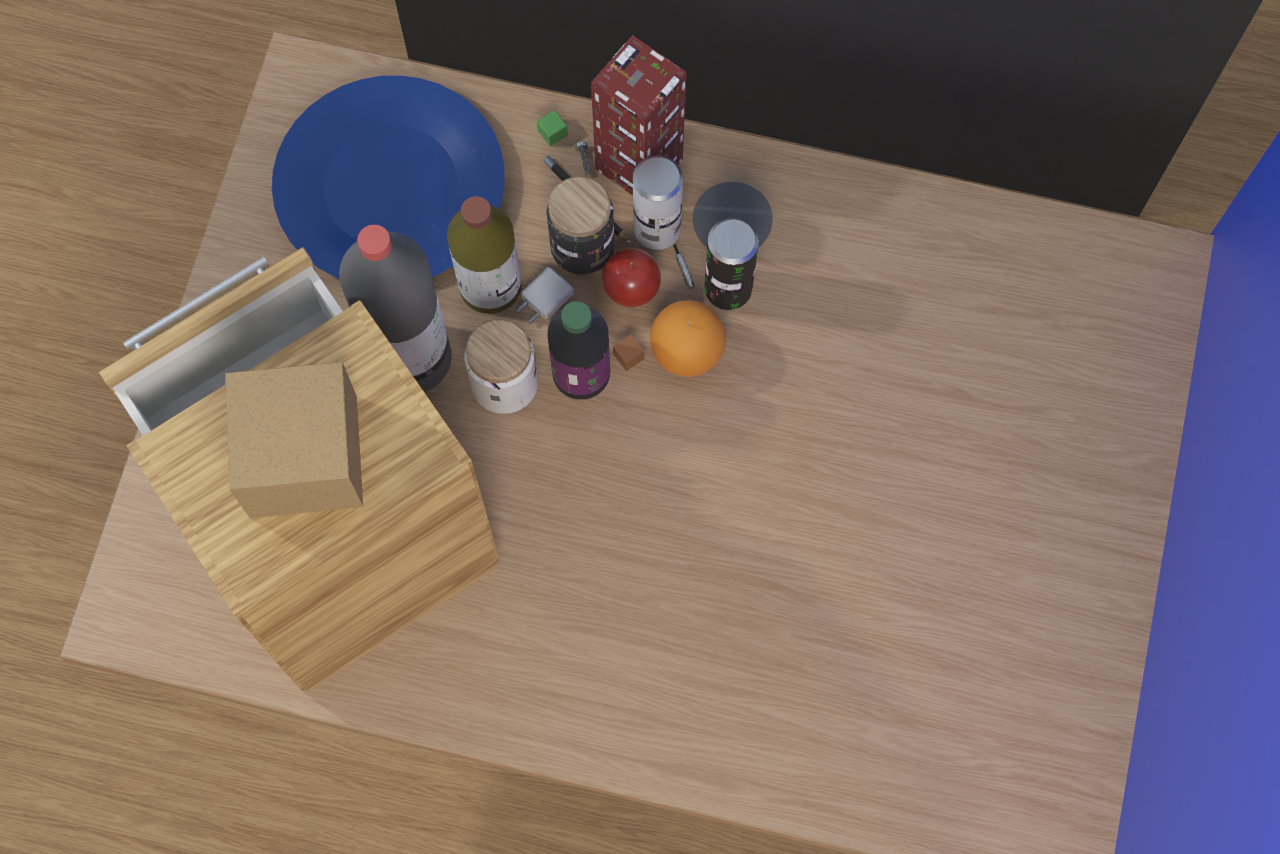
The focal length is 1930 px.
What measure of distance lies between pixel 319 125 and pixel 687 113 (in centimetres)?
85.0

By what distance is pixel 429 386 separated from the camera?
2.088 m

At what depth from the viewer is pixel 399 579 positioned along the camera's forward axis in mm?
1858

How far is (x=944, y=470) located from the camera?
2.067m

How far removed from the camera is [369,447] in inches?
67.31

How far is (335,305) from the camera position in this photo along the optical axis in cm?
178.5

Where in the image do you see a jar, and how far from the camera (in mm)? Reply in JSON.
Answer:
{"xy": [501, 366], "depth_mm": 1992}

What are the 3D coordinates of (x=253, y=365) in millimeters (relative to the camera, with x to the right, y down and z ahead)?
(-370, -59, 1852)

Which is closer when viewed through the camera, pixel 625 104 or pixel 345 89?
pixel 625 104

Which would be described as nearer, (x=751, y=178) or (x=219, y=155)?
(x=751, y=178)

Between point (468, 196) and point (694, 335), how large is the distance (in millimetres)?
322

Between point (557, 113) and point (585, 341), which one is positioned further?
point (557, 113)

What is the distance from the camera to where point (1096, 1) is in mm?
2376

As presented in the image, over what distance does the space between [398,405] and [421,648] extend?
0.378 m

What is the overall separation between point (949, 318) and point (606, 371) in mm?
386

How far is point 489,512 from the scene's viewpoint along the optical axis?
2053 mm

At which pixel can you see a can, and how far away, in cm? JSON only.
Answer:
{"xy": [657, 202], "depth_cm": 202.9}

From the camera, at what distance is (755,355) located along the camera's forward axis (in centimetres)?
210.9

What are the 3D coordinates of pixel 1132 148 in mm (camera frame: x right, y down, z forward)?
(684, -387, 2686)
